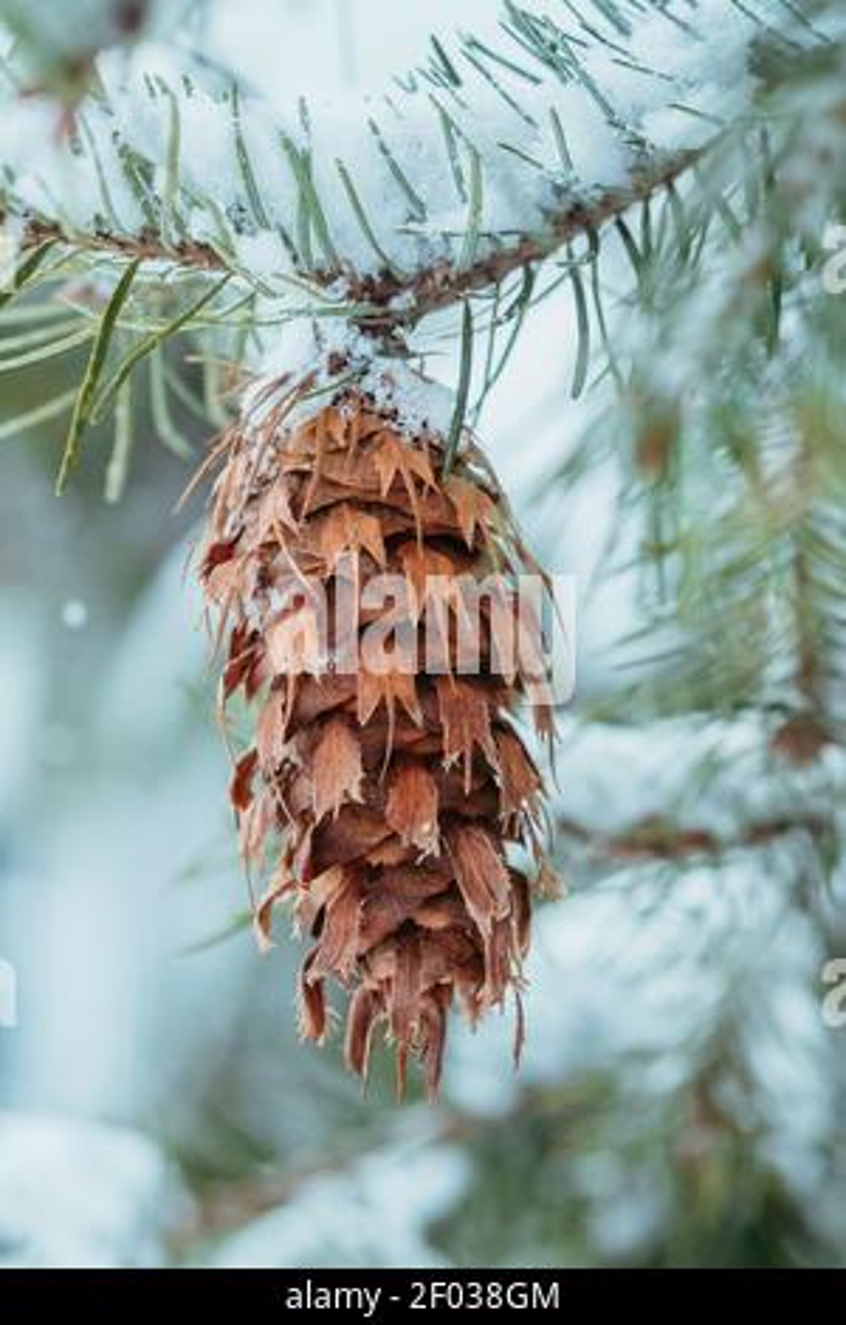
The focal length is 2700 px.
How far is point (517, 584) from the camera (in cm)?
28.6
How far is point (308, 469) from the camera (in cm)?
28.0
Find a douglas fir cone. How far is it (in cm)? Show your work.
Location: (379, 709)
Edge pixels: (339, 387), (435, 1086)
Apparent size = sqrt((435 - 339)^2 + (1086 - 387)^2) = 706 px
Physical size ≈ 7.3 cm
Depth = focal length * physical size / apparent size = 2700 * 7.3 / 706 = 27.9 cm
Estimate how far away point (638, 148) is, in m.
0.275
